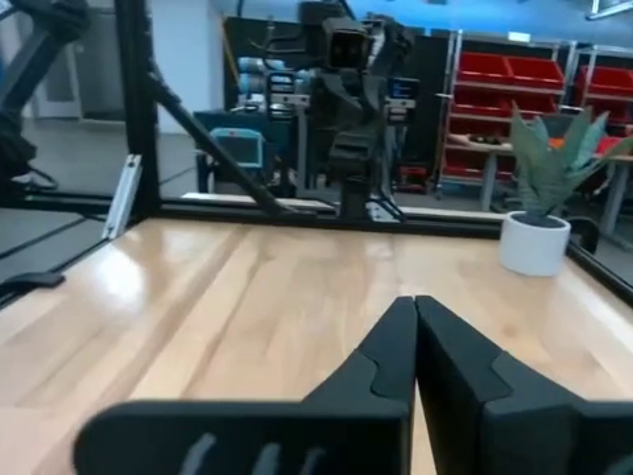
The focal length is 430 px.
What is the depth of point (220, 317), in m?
0.446
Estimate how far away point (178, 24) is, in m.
4.253
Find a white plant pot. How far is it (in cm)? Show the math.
Pixel: (533, 246)
Edge pixels: (499, 238), (564, 250)
Span in the image = sqrt((564 - 499)^2 + (250 - 238)^2) = 66 px
True span: about 9.1 cm
Depth = focal length * true span / span in the image = 430 * 9.1 / 66 = 59.3 cm
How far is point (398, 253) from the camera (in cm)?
65.8
